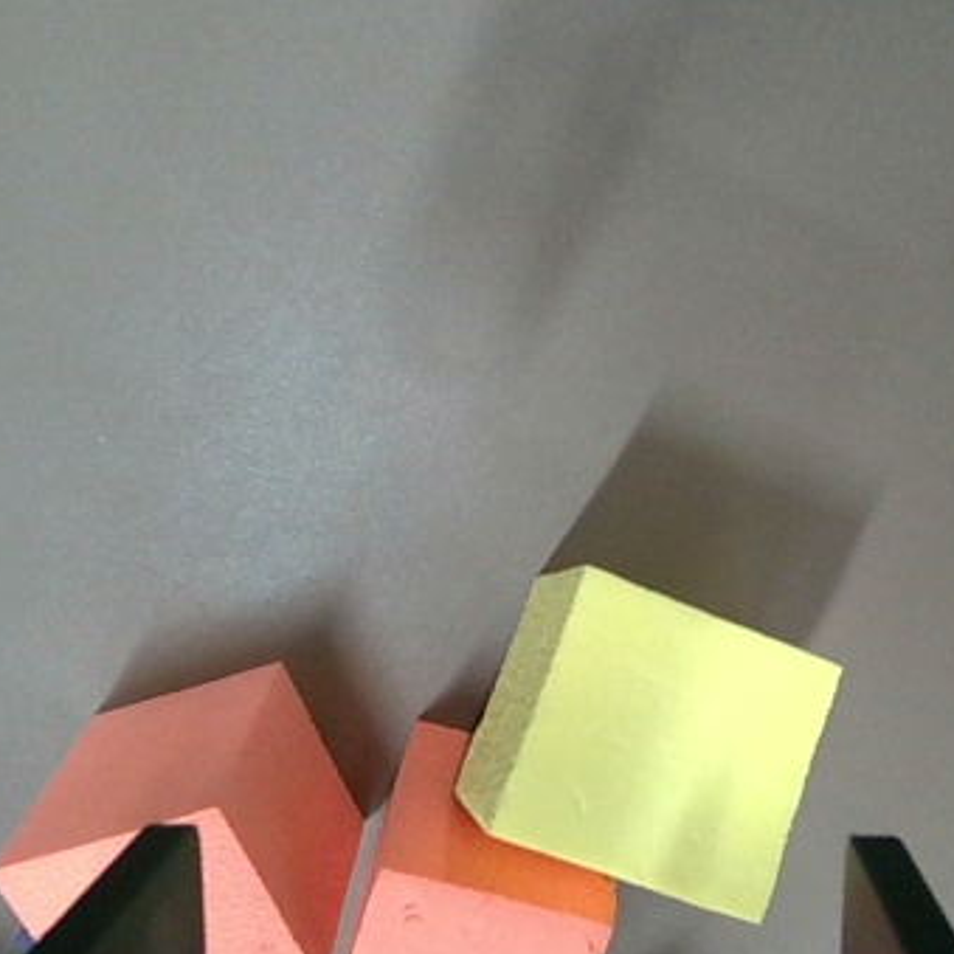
With a gradient filter shading the lower part of the frame, which of the orange block seen at (474, 946) or the tilted yellow block seen at (657, 747) receives heavier shading? the orange block
If this photo is mirrored horizontally, which side of the tilted yellow block seen at (657, 747) will the orange block seen at (474, 946) be on, left or right? right
A point one quarter of the way from the tilted yellow block seen at (657, 747) toward the orange block seen at (474, 946) lies on which side of the tilted yellow block seen at (657, 747), right or left? left
